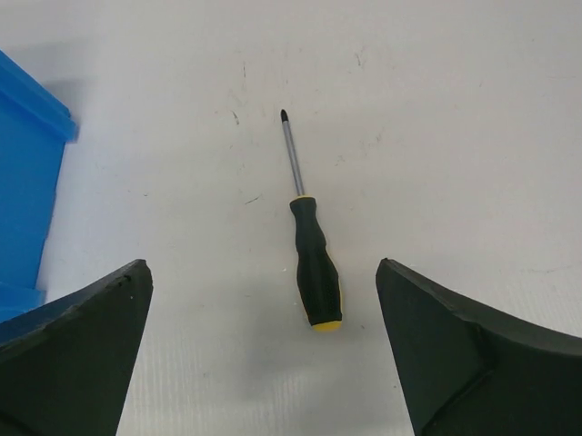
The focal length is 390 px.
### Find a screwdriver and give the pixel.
(306, 228)

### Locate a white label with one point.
white label not found

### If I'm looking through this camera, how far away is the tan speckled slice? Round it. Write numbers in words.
tan speckled slice not found

